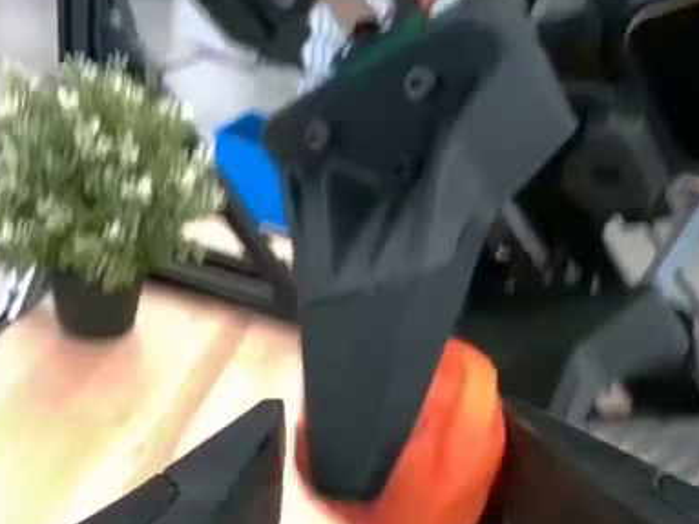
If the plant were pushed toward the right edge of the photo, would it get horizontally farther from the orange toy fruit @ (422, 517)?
No

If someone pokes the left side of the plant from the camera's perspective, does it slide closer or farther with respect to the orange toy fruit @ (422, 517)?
Closer

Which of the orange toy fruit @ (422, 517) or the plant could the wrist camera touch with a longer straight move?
The plant

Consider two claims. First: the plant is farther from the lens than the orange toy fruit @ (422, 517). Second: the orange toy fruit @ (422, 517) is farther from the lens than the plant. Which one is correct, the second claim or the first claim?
The first claim

